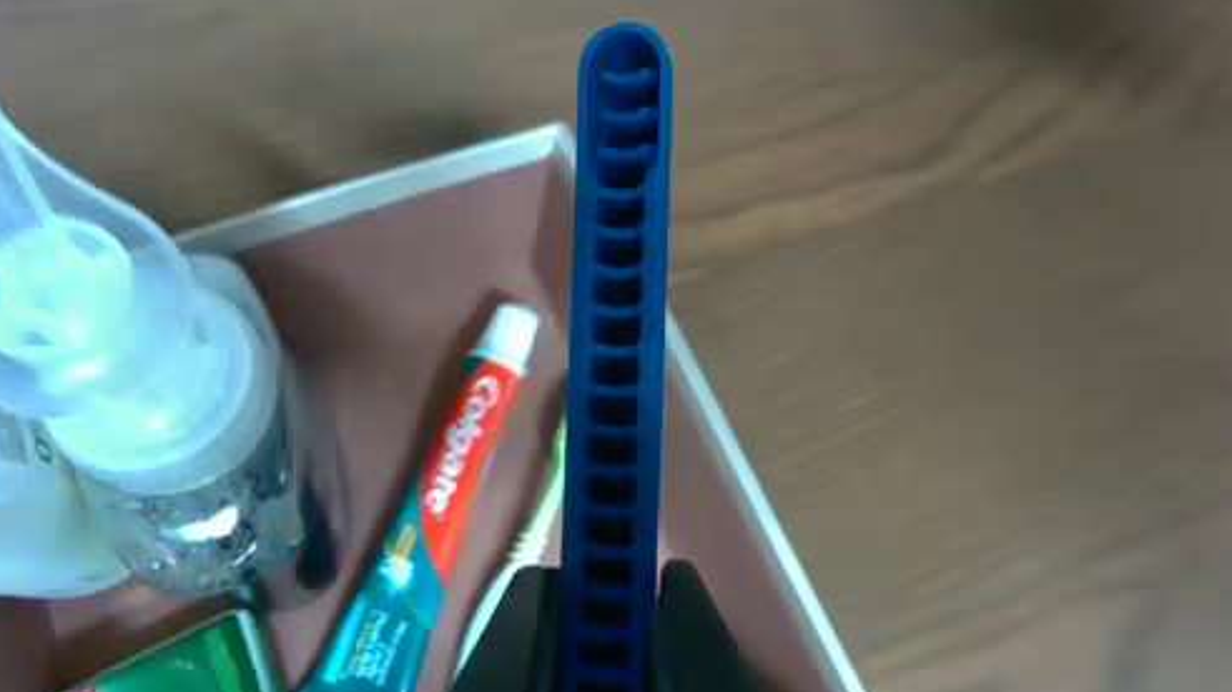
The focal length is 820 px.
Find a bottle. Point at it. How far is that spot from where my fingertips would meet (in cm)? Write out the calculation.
Where the fingertips would meet: pixel (575, 609), depth ~ 9.5 cm
Bottle: pixel (106, 332), depth ~ 12.4 cm
Forward = object depth - fingertip depth = 12.4 - 9.5 = 2.9 cm
Right of the fingertips ~ -7.2 cm
Down from the fingertips ~ -3.2 cm
Straight-line distance = sqrt(forward**2 + right**2 + down**2) = sqrt(2.9**2 + (-7.2)**2 + (-3.2)**2) = 8.4 cm
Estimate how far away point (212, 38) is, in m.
0.334
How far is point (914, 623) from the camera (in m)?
0.289
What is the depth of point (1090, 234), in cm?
36.4
